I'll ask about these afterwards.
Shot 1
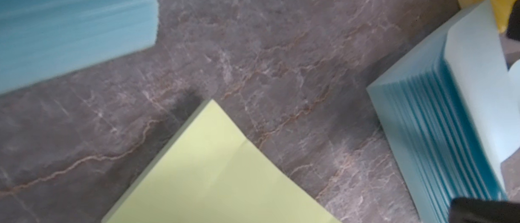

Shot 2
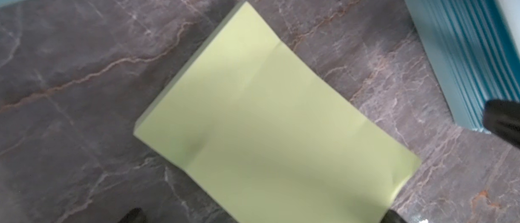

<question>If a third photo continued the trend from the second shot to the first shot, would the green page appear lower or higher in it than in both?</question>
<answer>Lower</answer>
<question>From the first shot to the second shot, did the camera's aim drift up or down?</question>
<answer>Down</answer>
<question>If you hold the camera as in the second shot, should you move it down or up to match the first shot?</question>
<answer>Up</answer>
